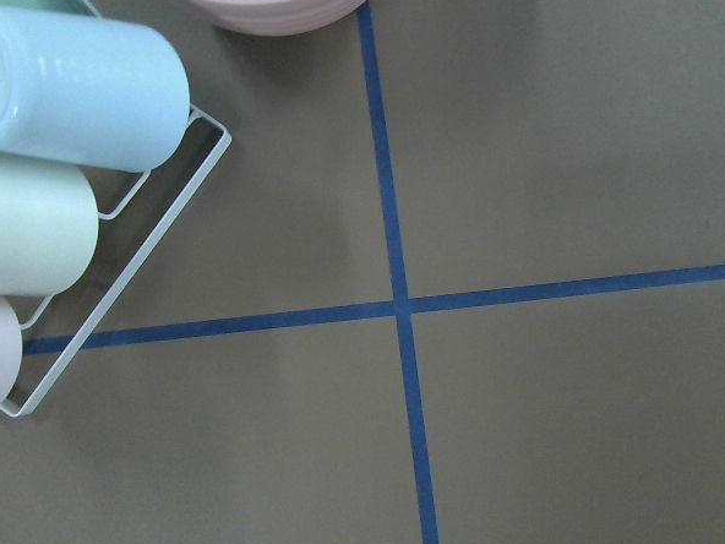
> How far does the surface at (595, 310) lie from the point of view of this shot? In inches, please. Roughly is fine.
~14 in
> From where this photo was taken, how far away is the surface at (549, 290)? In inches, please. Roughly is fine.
~15 in
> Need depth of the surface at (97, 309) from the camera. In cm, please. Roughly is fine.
~37 cm
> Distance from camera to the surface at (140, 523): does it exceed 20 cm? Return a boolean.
true
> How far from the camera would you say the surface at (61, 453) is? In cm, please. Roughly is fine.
~37 cm
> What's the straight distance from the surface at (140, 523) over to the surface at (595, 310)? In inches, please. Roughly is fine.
~13 in
